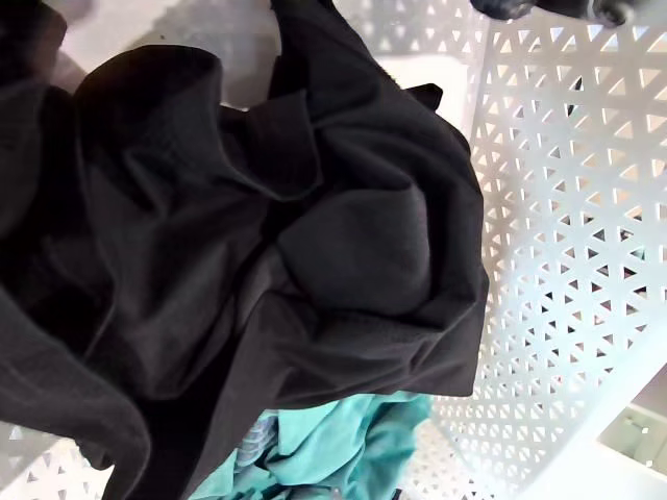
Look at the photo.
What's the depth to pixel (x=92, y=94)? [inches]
2.4
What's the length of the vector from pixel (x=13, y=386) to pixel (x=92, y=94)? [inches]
2.1
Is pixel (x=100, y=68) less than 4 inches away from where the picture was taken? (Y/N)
Y.
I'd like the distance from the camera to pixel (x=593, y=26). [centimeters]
9.8
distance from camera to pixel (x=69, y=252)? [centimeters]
5.9
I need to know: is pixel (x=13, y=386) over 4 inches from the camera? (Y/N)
N.
